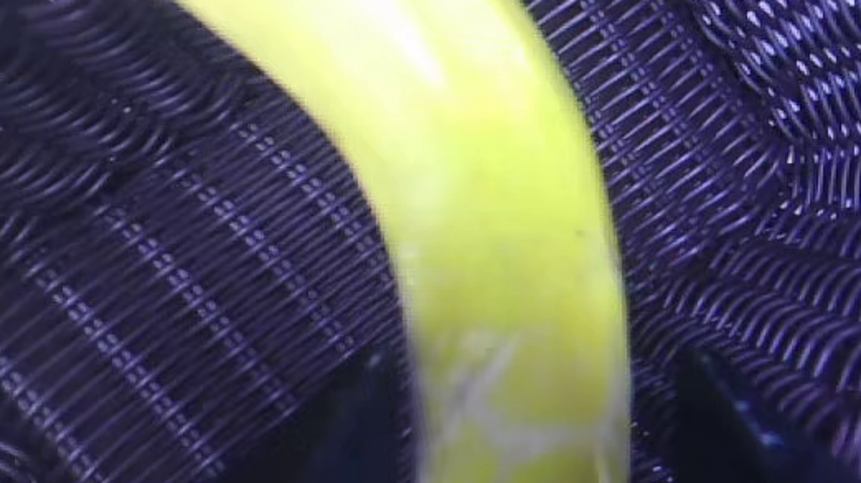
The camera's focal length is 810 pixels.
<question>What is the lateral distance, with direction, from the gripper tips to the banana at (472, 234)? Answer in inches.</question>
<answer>0.4in to the left</answer>
